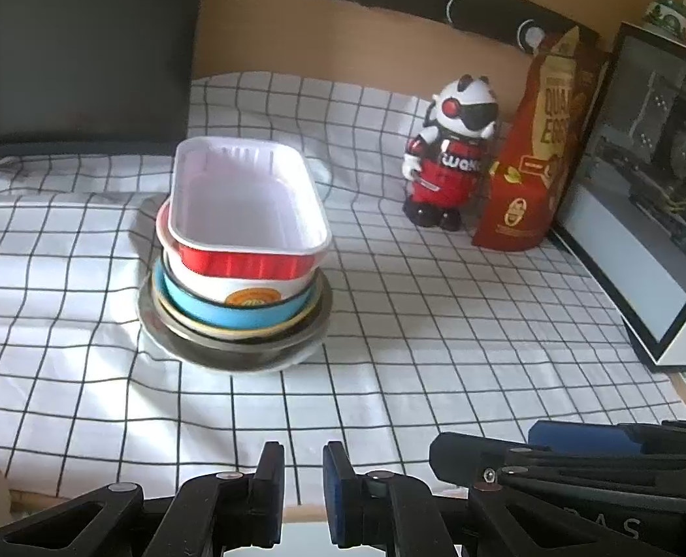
i need the depth for the spot at column 340, row 115
Round it.
30 inches
camera to the spot at column 357, row 443 distance pls
Round it.
16 inches
The spot at column 123, row 103 and the spot at column 330, row 176: how much farther off is the second one? Round it.
7 inches
which one is more distant the spot at column 138, row 25 or the spot at column 620, row 316
The spot at column 620, row 316
How long would a straight line from the spot at column 330, row 176 to the spot at column 357, row 443 be? Round it.
17 inches
